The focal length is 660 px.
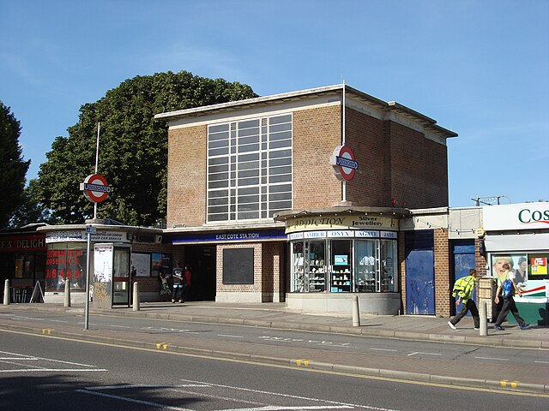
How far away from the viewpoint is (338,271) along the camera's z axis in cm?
2430

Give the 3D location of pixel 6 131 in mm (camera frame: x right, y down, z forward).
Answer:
(-14996, -4151, 36781)

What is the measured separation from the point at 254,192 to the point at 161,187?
40.8 feet

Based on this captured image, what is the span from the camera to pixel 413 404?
874cm

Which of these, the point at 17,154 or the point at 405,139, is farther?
the point at 17,154

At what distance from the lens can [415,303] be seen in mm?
24359

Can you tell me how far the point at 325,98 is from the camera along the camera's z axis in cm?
2844

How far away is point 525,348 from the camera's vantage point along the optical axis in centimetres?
1584

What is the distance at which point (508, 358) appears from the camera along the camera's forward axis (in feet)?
45.2

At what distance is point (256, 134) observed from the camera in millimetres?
30844

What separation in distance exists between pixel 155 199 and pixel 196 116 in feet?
35.7

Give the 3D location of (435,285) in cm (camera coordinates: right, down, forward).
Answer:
(583, 290, 2381)

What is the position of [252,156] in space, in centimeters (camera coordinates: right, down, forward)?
(-103, -233, 3102)

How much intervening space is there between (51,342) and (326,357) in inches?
258

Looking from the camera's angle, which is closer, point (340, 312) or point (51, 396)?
point (51, 396)

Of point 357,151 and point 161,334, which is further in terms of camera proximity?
point 357,151

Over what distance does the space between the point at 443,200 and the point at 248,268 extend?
36.9ft

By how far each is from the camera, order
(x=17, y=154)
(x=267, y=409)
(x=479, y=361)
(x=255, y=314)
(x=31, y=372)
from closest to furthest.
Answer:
1. (x=267, y=409)
2. (x=31, y=372)
3. (x=479, y=361)
4. (x=255, y=314)
5. (x=17, y=154)

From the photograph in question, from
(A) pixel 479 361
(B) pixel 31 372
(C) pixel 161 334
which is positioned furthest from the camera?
(C) pixel 161 334

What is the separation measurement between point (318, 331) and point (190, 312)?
684cm

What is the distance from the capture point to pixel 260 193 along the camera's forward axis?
1203 inches

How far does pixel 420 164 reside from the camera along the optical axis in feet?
106

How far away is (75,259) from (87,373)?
2085cm
